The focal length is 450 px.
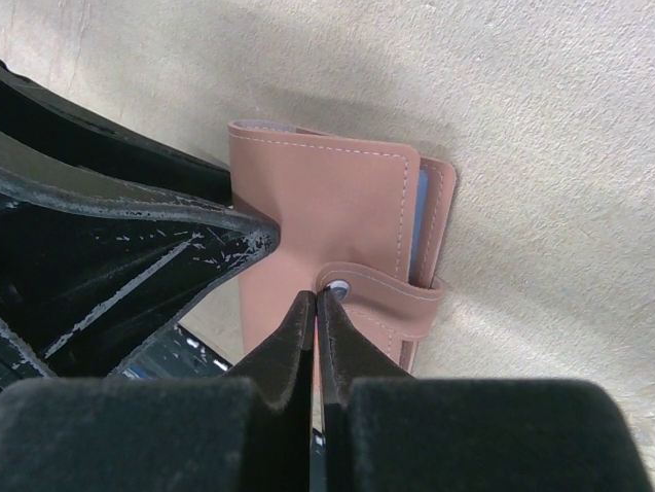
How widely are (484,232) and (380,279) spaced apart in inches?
1.43

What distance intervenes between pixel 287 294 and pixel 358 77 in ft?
0.271

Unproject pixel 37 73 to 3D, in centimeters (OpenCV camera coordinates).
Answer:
(-14.6, -8.7, 22.1)

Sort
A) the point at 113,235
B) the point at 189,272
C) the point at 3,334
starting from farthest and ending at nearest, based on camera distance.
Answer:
1. the point at 189,272
2. the point at 113,235
3. the point at 3,334

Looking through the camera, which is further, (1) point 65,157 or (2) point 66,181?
(1) point 65,157

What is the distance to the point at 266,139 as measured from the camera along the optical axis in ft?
0.474

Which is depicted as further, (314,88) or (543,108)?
(314,88)

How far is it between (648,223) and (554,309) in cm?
3.7

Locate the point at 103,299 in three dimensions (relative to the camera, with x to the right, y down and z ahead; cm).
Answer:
(-5.9, 1.4, 11.6)

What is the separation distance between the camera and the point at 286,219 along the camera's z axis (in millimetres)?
156

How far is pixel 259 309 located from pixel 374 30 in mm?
113

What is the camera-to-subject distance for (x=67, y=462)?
30mm

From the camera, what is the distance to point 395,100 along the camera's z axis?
14.0 centimetres

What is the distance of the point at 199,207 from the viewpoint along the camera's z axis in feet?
0.415

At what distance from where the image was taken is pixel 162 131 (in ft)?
0.639

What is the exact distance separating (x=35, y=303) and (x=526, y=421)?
0.117 m

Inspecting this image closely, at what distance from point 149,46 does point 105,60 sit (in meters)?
0.030

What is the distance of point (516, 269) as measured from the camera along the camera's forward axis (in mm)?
143

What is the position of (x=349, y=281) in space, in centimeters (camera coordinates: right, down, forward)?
(0.7, 1.2, 15.0)

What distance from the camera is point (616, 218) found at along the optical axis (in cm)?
12.4

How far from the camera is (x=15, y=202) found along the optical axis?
89 mm

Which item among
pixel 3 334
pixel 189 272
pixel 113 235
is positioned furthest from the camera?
pixel 189 272

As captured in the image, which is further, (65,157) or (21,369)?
(65,157)
